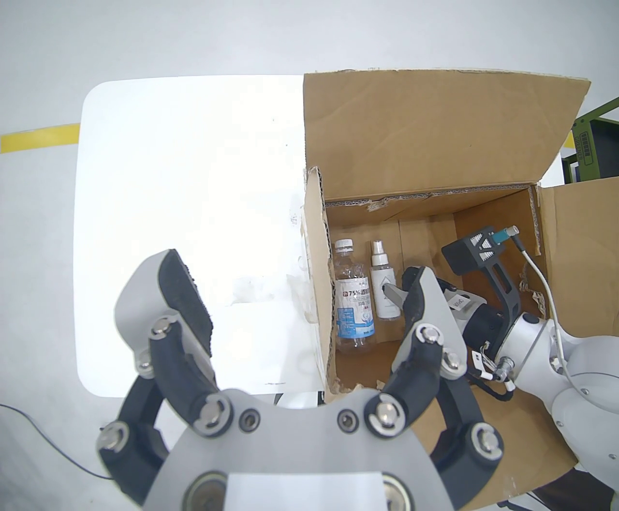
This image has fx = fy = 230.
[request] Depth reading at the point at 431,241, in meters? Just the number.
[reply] 0.433
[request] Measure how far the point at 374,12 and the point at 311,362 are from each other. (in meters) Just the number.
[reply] 1.633
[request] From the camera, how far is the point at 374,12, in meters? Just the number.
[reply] 1.089
